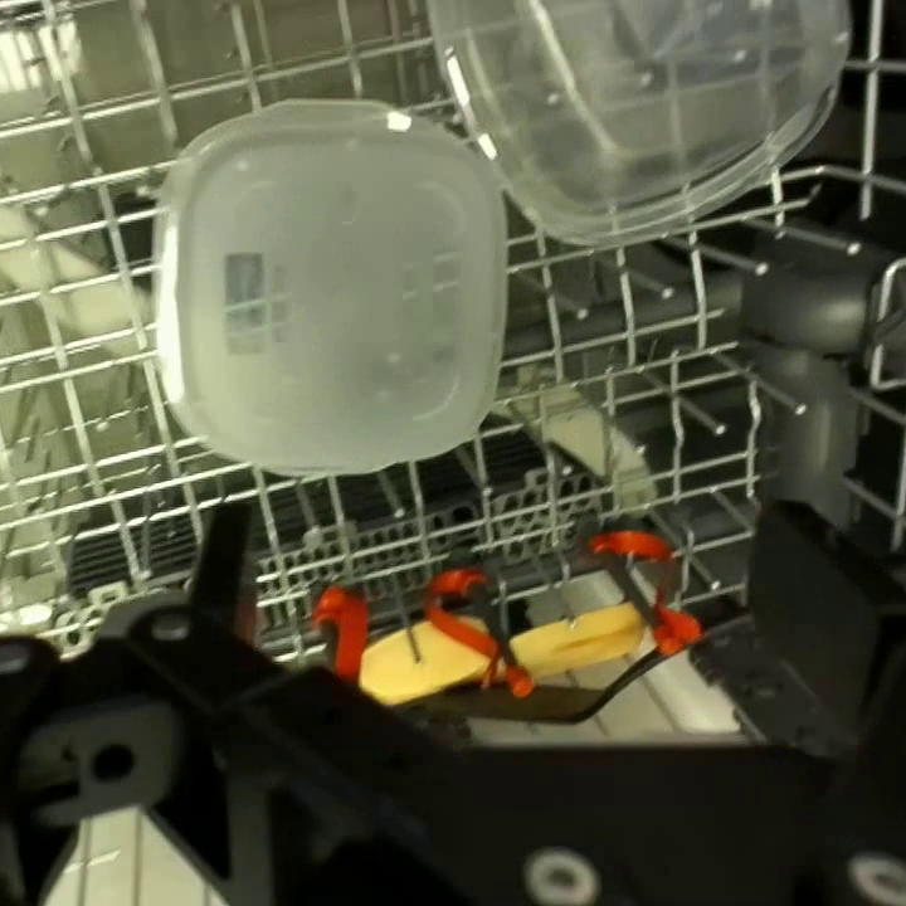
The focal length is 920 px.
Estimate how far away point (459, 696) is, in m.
0.54
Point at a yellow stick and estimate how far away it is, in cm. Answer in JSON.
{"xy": [578, 639], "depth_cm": 57.2}
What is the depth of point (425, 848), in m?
0.07
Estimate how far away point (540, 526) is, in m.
0.57
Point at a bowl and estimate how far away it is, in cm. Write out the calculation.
Position in the image: (334, 295)
Endpoints: (330, 101), (330, 475)
Span in the image = 475 - 101 = 374 px
Actual span ≈ 15.8 cm
Distance from the camera = focal length * actual span / span in the image = 920 * 15.8 / 374 = 38.9 cm
